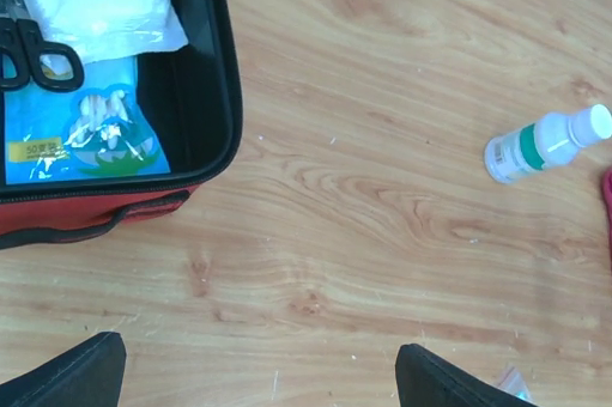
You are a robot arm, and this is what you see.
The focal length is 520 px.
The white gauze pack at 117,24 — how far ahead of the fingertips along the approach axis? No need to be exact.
Around 9in.

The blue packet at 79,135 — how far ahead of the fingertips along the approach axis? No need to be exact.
Around 7in.

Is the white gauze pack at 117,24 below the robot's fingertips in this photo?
No.

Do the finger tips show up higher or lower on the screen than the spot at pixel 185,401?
Higher.

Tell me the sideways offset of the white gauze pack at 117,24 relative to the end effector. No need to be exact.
Left by 4in.

